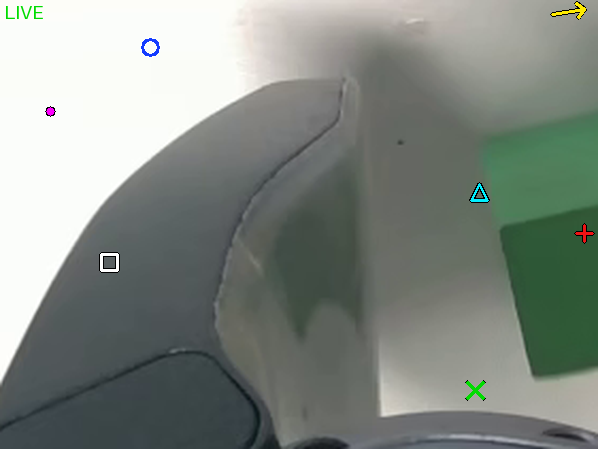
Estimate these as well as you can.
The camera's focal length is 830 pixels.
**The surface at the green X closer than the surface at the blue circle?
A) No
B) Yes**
A) No

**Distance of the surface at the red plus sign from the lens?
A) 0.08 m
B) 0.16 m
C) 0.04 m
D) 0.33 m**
B) 0.16 m

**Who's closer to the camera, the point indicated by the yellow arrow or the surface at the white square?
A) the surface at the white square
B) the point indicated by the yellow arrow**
A) the surface at the white square

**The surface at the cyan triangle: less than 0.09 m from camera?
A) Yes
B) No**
B) No

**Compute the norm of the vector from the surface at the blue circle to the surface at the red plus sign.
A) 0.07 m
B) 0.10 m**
B) 0.10 m

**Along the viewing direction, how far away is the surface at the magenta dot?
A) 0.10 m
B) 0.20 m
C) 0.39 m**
B) 0.20 m

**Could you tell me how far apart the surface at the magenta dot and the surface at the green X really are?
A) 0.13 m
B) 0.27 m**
A) 0.13 m

